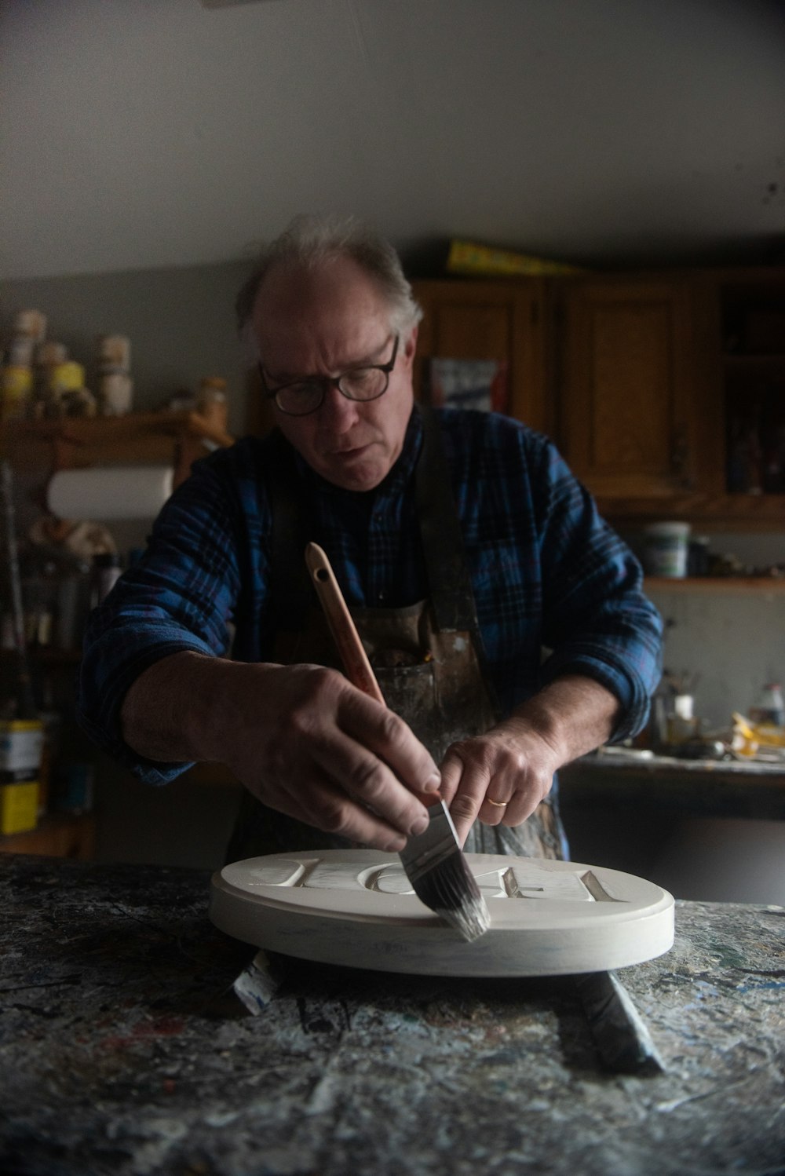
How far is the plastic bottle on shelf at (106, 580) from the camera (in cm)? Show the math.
Edge pixels: (96, 554), (95, 608)
Physical size ≈ 17.0 cm
Apparent size = sqrt((96 - 95)^2 + (608 - 554)^2) = 54 px
Focal length ≈ 830 px
Depth = focal length * physical size / apparent size = 830 * 17.0 / 54 = 261.3 cm
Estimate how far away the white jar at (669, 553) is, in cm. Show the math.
Edge pixels: (666, 521), (666, 578)
Physical size ≈ 19.7 cm
Apparent size = 578 - 521 = 57 px
Depth = focal length * physical size / apparent size = 830 * 19.7 / 57 = 286.9 cm
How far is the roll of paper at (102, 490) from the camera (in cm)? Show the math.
Edge pixels: (46, 495), (171, 493)
Physical size ≈ 37.9 cm
Apparent size = sqrt((171 - 46)^2 + (495 - 493)^2) = 125 px
Depth = focal length * physical size / apparent size = 830 * 37.9 / 125 = 251.7 cm
